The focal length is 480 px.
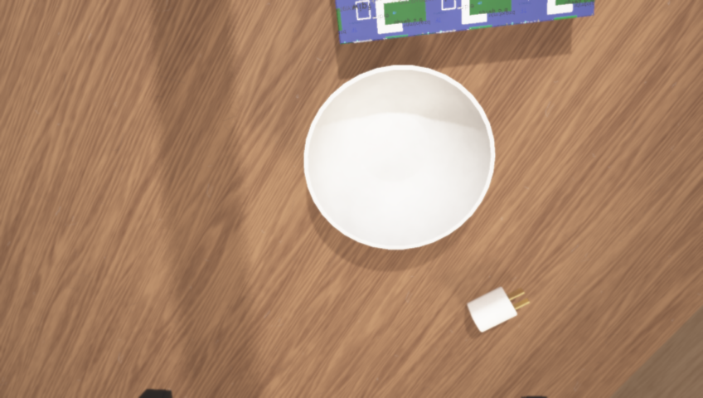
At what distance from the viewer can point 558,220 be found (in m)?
0.471

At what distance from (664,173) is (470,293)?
217mm

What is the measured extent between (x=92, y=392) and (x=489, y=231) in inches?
18.70

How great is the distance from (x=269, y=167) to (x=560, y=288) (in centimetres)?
32.2

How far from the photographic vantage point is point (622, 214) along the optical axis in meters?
0.469

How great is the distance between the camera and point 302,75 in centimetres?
42.1

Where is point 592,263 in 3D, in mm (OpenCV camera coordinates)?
(245, 65, 488)

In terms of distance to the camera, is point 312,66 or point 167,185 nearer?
point 312,66

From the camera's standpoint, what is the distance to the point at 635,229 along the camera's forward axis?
1.557 ft

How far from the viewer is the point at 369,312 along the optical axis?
507 mm

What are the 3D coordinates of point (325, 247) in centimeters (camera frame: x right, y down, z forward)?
(-2.6, 4.9, 48.1)

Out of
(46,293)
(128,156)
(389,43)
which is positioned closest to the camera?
(389,43)

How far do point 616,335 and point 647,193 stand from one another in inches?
6.43

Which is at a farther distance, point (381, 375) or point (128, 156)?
point (381, 375)

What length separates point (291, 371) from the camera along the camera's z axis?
0.535 m

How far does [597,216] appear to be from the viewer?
1.541 ft

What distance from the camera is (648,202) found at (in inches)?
18.29
